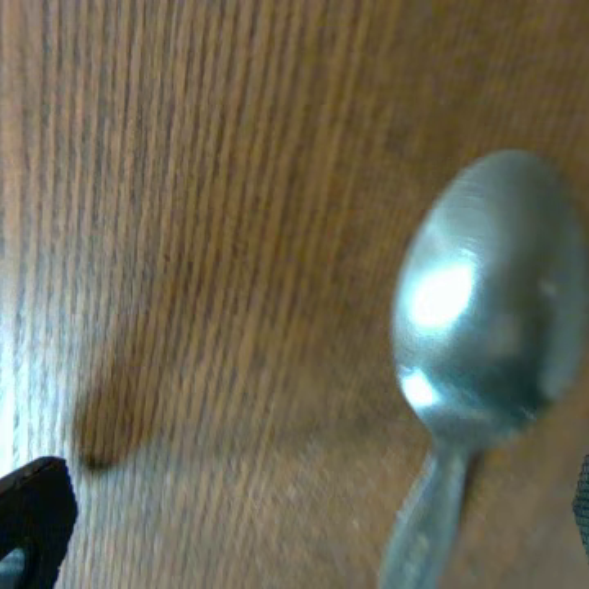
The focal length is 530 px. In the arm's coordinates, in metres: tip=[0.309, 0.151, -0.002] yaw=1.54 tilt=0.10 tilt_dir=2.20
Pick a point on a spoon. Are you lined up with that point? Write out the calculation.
Spoon: at (493, 310)
Going straight down, the gripper lands at: (321, 453)
Error right in the picture ≈ 0.028 m
Error up in the picture ≈ 0.032 m
Picture right, in the arm's axes = (cos(yaw), sin(yaw)) = (cos(1.54), sin(1.54)) = (0.031, 1.000)
Picture up, in the arm's axes = (-sin(yaw), cos(yaw)) = (-1.000, 0.031)
Move = error right × picture right + error up × picture up = 0.028 × (0.031, 1.000) + 0.032 × (-1.000, 0.031) = (-0.031, 0.029) m
Target = tip + move = (0.309, 0.151) + (-0.031, 0.029) = (0.278, 0.180) m
Length of the move = √((-0.031)² + 0.029²) = 0.042 m
Lined up (within 0.02 m)? 0.042 ≥ 0.02, so no
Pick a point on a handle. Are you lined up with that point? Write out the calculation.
Handle: at (427, 522)
Going straight down, the gripper lands at: (321, 453)
Error right in the picture ≈ 0.023 m
Error up in the picture ≈ -0.019 m
Picture right, in the arm's axes = (cos(yaw), sin(yaw)) = (cos(1.54), sin(1.54)) = (0.031, 1.000)
Picture up, in the arm's axes = (-sin(yaw), cos(yaw)) = (-1.000, 0.031)
Move = error right × picture right + error up × picture up = 0.023 × (0.031, 1.000) + (-0.019) × (-1.000, 0.031) = (0.020, 0.022) m
Target = tip + move = (0.309, 0.151) + (0.020, 0.022) = (0.329, 0.173) m
Length of the move = √(0.020² + 0.022²) = 0.030 m
Lined up (within 0.02 m)? 0.030 ≥ 0.02, so no
